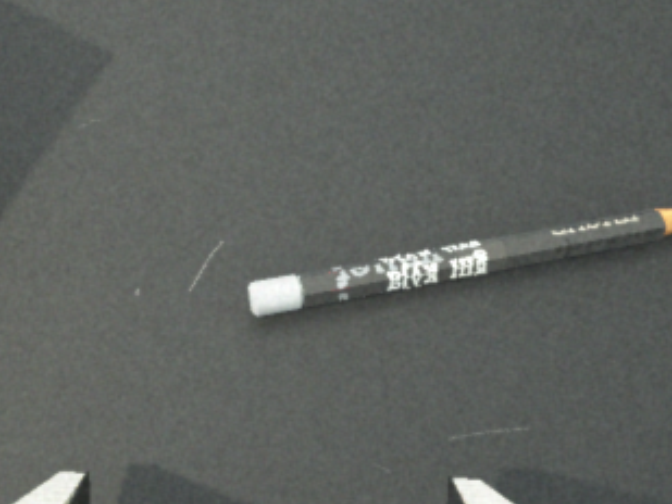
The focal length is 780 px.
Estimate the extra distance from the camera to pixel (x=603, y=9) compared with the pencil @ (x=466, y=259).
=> Approximately 3.8 cm.
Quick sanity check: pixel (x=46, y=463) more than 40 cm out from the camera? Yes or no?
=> No.
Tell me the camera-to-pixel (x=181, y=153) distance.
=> Approximately 20.1 cm.
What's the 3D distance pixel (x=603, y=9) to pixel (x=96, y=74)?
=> Approximately 14.7 cm.
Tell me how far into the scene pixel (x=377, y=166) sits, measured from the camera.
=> Approximately 20.8 cm.
